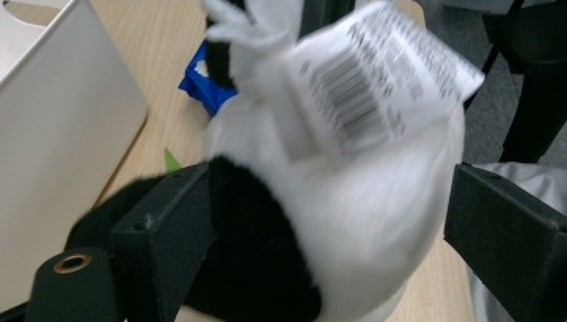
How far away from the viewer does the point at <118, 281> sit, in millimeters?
Roughly 63 mm.
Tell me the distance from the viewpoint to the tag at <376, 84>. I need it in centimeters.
Roughly 10.3 cm.
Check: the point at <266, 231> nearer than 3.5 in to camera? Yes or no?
No.
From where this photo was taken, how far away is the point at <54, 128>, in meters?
Roughly 0.264 m.
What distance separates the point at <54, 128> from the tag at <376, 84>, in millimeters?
Roughly 257 mm.
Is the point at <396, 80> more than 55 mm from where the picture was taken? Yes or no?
Yes.
